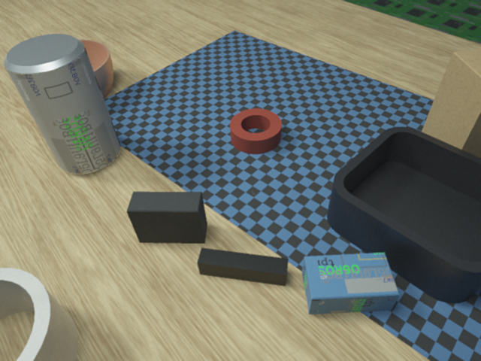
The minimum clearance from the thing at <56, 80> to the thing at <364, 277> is 0.225 m.
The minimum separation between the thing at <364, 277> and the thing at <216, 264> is 0.011 m.
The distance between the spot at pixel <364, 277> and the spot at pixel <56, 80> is 0.285 m.
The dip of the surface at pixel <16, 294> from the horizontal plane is 90°.
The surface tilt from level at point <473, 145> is 90°.
